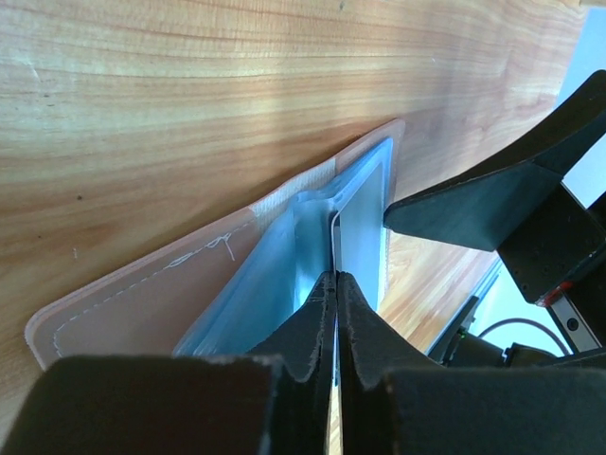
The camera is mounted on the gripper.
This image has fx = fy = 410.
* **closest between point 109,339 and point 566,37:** point 109,339
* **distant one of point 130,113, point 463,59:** point 463,59
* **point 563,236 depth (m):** 0.184
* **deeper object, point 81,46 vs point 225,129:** point 225,129
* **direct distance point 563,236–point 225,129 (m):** 0.166
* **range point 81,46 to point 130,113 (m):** 0.015
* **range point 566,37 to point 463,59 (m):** 0.342
